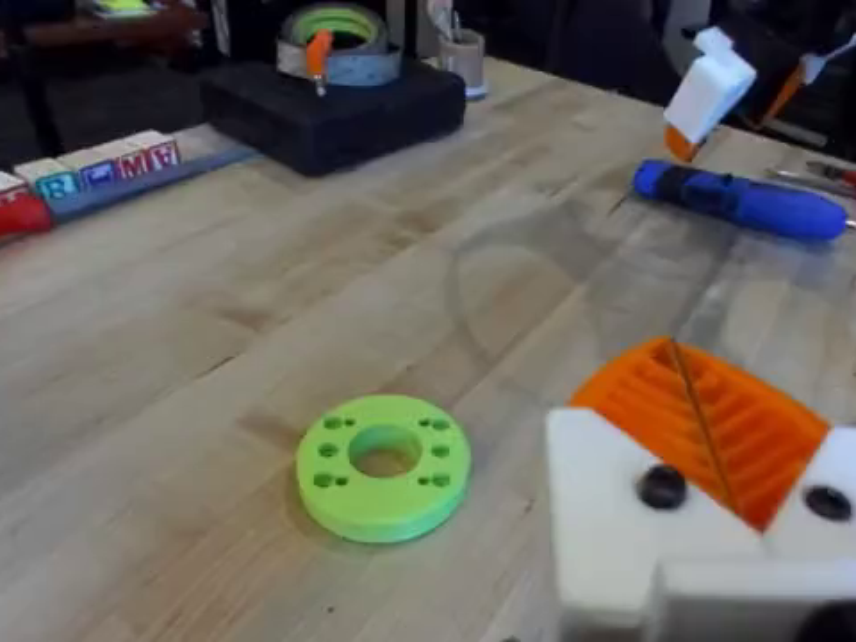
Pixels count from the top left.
Input: Which has more distance from the camera: the green disc or the screwdriver @ (780,211)?
Output: screwdriver
Input: Quick check: width of the green disc in inches?
Output: 3.4
